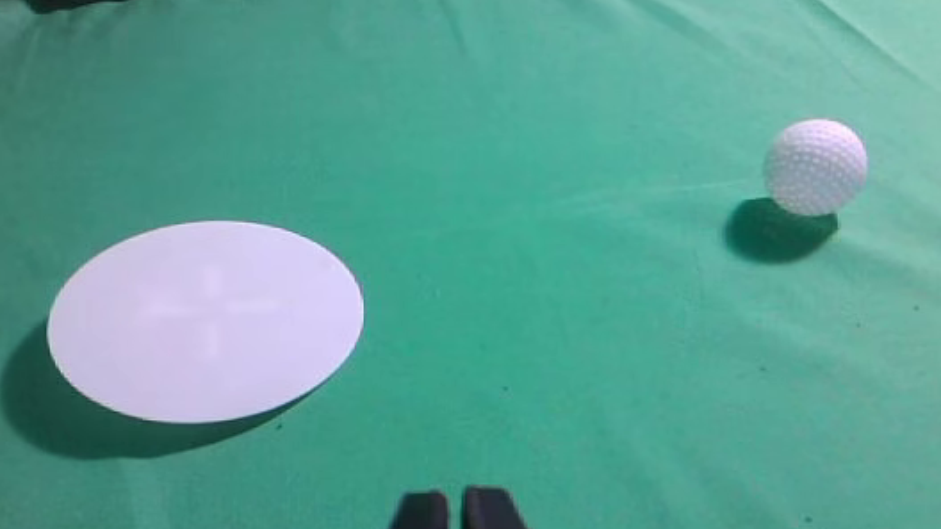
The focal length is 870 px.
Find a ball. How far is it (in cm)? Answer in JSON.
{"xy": [817, 166], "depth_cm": 35.1}
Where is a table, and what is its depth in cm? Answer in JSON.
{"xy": [549, 284], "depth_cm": 35.5}
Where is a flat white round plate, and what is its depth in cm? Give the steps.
Location: (204, 317)
Endpoints: (49, 322), (362, 322)
Size in the image = 362 − 49 = 313 px
True size ≈ 11.8 cm
Distance = focal length × true size ÷ size in the image = 870 × 11.8 ÷ 313 = 32.8 cm
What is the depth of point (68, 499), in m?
0.287
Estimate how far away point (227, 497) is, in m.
0.284
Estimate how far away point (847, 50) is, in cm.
49.6
